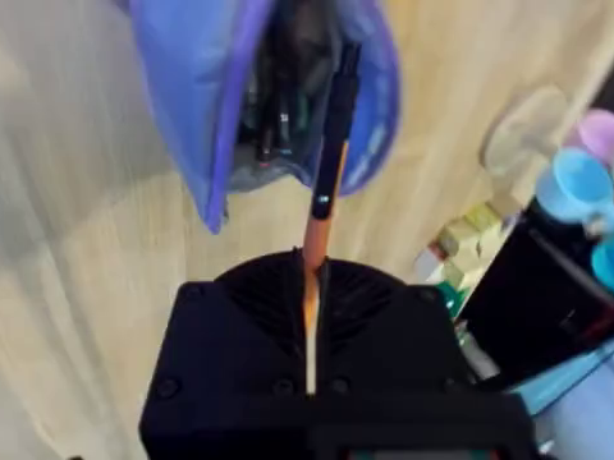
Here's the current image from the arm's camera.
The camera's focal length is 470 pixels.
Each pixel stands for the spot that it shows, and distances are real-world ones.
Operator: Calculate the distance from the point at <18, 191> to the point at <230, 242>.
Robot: 16.0 centimeters
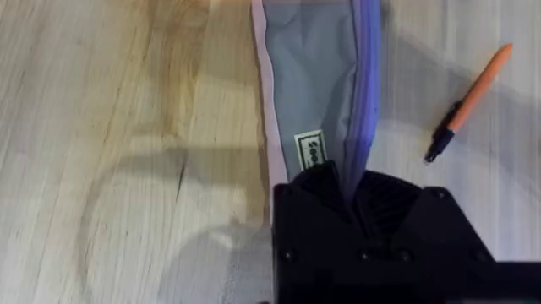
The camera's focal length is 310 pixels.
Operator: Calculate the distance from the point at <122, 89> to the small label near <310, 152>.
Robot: 17.2 centimeters
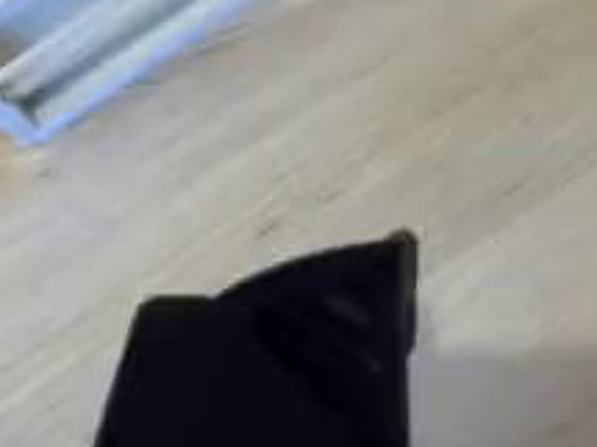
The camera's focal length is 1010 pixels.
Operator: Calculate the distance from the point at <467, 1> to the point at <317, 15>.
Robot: 6.9 centimeters
